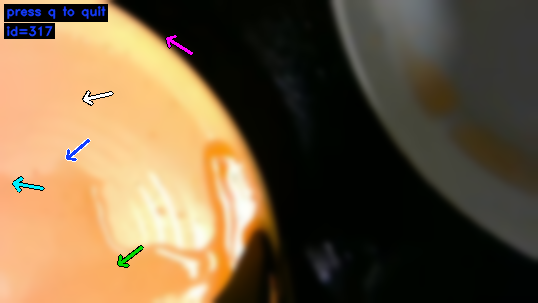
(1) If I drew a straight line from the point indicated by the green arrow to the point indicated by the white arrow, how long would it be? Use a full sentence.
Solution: The distance of the point indicated by the green arrow from the point indicated by the white arrow is about 6.9 centimeters.
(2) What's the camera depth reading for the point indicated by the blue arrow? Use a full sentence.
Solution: From the lens, the point indicated by the blue arrow is about 11.0 centimeters away.
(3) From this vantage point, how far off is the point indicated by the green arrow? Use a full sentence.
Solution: The distance between the camera and the point indicated by the green arrow comes out to 11.5 centimeters.
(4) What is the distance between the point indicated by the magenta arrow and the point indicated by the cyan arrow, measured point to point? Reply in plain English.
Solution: Straight-line distance, the point indicated by the magenta arrow to the point indicated by the cyan arrow: 9.3 centimeters.
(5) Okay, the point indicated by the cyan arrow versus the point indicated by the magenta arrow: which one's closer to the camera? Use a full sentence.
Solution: Depth-wise, of the point indicated by the cyan arrow and the point indicated by the magenta arrow, the nearer is the point indicated by the magenta arrow.
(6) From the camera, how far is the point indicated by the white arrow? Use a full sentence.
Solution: The point indicated by the white arrow sits 10.4 centimeters from the camera.
